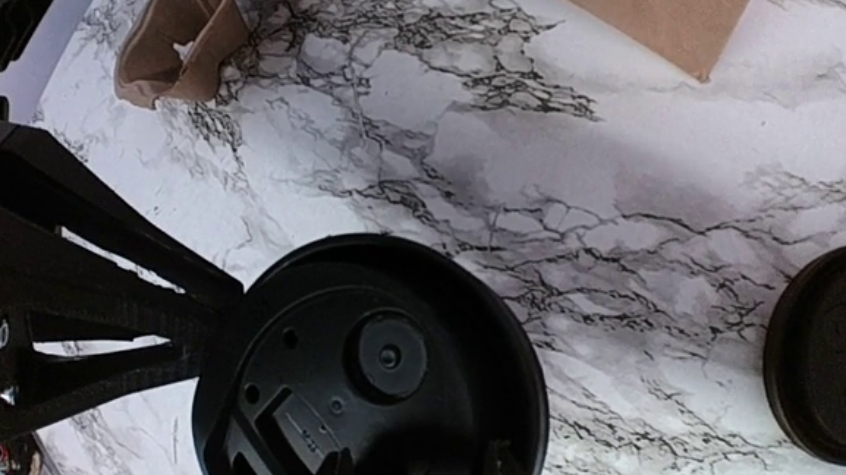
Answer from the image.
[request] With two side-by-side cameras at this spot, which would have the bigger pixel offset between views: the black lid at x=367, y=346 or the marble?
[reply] the black lid
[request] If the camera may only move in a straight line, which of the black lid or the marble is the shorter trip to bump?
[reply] the black lid
